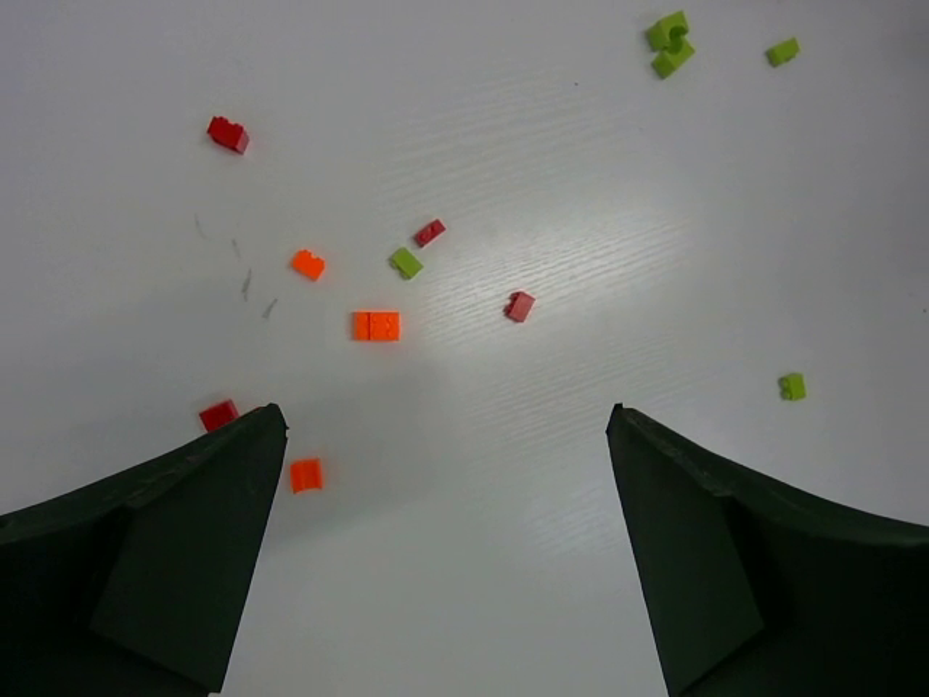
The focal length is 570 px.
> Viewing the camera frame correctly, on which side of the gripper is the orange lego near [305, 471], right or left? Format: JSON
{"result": "left"}
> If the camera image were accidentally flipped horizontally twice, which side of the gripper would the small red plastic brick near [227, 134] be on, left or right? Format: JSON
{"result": "left"}
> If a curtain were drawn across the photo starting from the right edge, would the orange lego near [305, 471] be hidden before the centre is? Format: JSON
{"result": "no"}
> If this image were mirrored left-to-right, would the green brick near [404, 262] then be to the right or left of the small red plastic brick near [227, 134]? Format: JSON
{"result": "left"}
